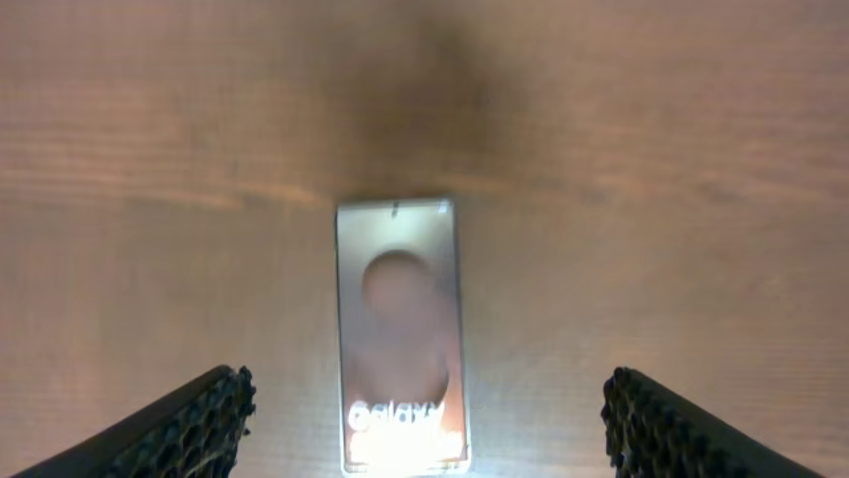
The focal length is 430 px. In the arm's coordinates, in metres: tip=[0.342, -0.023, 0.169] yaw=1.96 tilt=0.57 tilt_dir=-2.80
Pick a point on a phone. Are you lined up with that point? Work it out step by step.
Phone: at (399, 331)
Going straight down, the gripper lands at: (417, 325)
Offset right in the image: about -0.010 m
Offset up in the image: about -0.004 m
Image right, in the arm's axes = (cos(yaw), sin(yaw)) = (cos(1.96), sin(1.96)) = (-0.379, 0.925)
Image up, in the arm's axes = (-sin(yaw), cos(yaw)) = (-0.925, -0.379)
Move = offset right * image right + offset up * image up = -0.010 * (-0.379, 0.925) + (-0.004) * (-0.925, -0.379) = (0.007, -0.008) m
New position = tip + move = (0.342, -0.023) + (0.007, -0.008) = (0.349, -0.031) m
Distance to move = sqrt(0.007^2 + (-0.008)^2) = 0.011 m
Lined up (within 0.02 m)? 0.011 < 0.02, so yes
